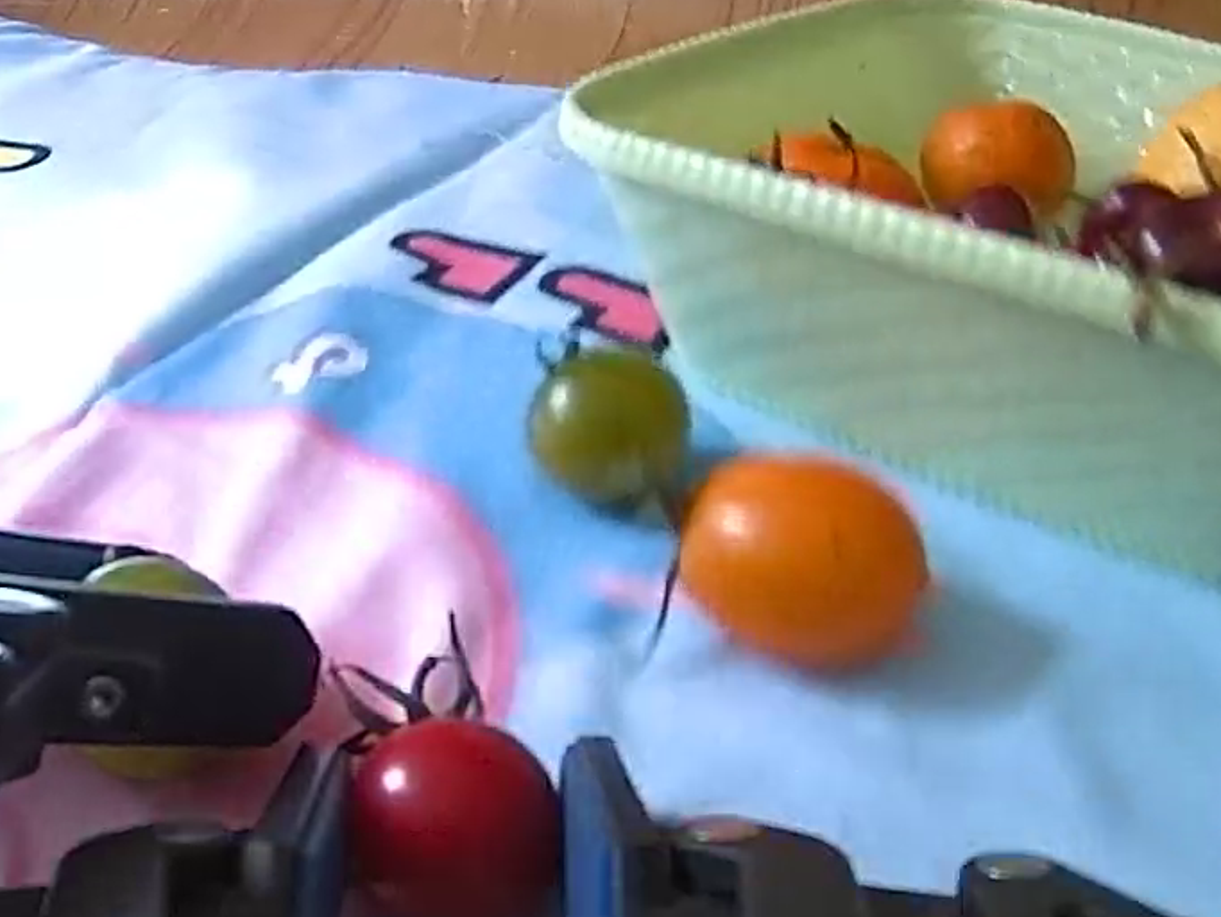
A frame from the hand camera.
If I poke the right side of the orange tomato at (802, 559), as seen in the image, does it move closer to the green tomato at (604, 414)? yes
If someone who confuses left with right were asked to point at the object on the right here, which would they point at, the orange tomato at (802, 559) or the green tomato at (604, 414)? the green tomato
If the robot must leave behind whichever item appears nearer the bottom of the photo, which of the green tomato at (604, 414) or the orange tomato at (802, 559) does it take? the green tomato
